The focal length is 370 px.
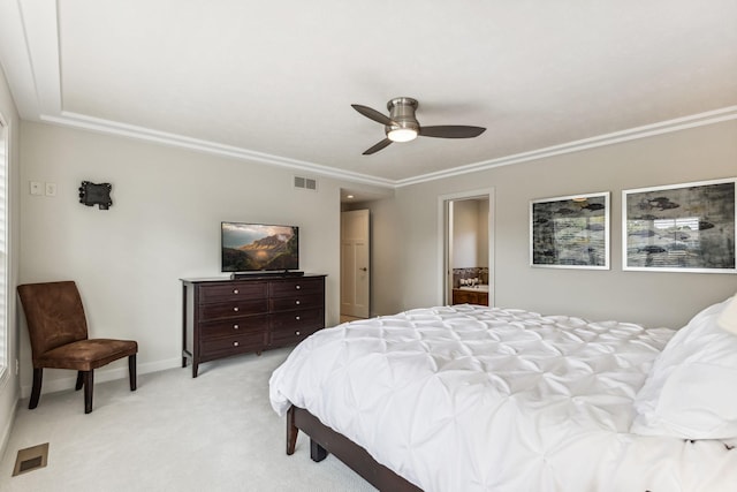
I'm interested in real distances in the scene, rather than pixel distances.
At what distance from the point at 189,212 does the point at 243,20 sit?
8.86 ft

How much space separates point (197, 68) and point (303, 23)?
3.06 feet

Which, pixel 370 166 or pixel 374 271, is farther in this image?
pixel 374 271

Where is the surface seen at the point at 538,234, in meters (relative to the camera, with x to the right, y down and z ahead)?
(2.08, -0.14, 4.52)

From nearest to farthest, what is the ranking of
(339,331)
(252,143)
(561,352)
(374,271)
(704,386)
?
(704,386) → (561,352) → (339,331) → (252,143) → (374,271)

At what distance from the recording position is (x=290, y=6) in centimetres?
188

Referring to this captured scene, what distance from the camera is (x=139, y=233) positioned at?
3.85m

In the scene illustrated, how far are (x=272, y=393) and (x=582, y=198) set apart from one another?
379 cm

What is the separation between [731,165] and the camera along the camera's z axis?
129 inches

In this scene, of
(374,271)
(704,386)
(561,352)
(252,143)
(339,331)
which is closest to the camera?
(704,386)

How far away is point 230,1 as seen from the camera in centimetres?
185

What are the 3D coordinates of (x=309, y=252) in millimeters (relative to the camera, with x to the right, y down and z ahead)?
(-843, 98, 5254)

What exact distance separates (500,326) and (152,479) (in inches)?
90.3

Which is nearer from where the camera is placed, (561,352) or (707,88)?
(561,352)

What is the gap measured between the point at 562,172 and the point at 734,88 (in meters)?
1.64

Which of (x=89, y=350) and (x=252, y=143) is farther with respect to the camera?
(x=252, y=143)

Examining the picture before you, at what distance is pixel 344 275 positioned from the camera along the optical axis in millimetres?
7242

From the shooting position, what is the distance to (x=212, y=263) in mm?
4355

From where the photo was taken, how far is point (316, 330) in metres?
4.68

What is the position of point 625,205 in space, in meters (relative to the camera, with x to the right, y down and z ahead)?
(2.65, -0.42, 3.81)

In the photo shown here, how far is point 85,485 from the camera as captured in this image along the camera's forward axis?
2012 millimetres

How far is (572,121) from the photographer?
137 inches

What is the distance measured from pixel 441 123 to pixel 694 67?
5.91 ft
